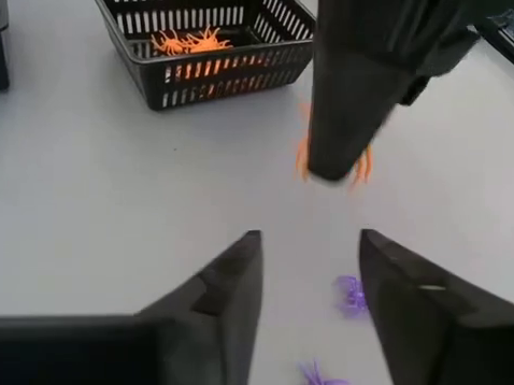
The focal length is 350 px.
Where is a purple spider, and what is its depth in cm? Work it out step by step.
Position in the image: (354, 302)
Opposite edges: (345, 275), (354, 316)
Apparent size = √((354 − 345)² + (316 − 275)²) = 42 px
Actual size ≈ 2.4 cm
Depth = focal length × actual size / apparent size = 350 × 2.4 / 42 = 20.0 cm
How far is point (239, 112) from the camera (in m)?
0.274
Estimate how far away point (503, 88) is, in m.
0.407
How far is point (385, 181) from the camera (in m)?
0.271
